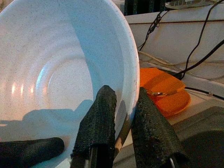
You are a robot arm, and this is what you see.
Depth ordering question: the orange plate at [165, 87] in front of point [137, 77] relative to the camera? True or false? false
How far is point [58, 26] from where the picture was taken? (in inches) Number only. 5.7
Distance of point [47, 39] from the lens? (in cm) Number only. 15.2
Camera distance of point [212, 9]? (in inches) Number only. 14.0
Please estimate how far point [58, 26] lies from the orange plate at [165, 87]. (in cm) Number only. 30.1
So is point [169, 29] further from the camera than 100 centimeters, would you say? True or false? false
